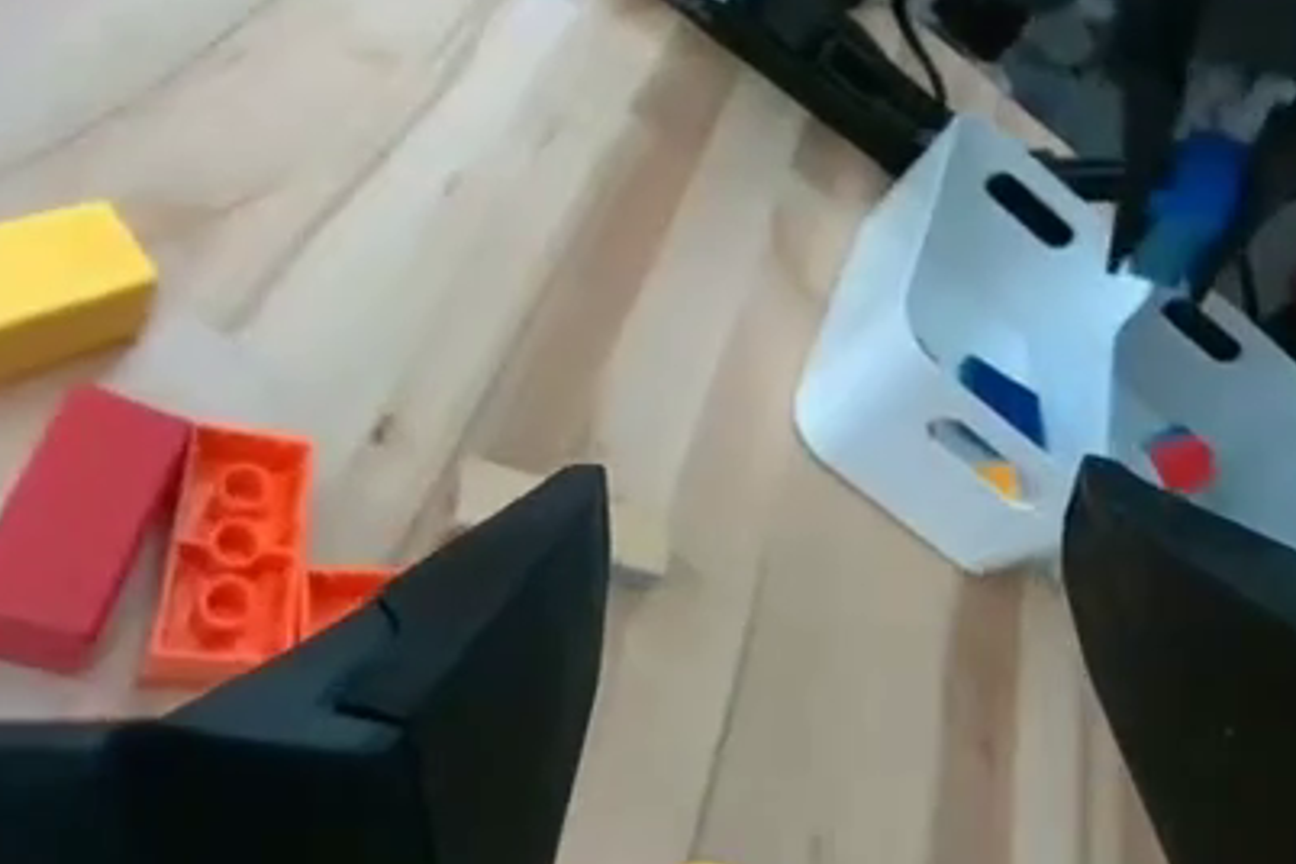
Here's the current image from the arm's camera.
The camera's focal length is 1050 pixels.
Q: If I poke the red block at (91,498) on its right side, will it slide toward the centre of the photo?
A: no
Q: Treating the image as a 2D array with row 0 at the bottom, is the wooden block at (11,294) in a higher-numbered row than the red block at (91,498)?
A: yes
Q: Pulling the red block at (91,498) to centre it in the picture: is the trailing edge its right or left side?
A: left
